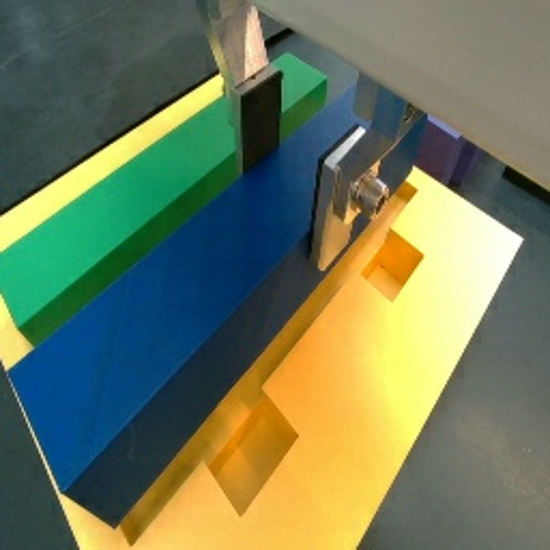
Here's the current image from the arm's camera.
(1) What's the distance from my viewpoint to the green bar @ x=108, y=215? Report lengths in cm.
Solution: I'd estimate 16.1 centimeters.
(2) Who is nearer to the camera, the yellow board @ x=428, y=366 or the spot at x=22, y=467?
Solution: The yellow board @ x=428, y=366 is in front.
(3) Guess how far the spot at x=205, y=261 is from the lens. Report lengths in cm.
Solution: Roughly 11.9 centimeters.
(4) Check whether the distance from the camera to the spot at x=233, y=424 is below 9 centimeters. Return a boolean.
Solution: false
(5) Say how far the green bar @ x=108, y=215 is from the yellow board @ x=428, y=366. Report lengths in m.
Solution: 0.158 meters
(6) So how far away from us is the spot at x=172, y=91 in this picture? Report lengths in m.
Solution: Estimated at 0.338 meters.
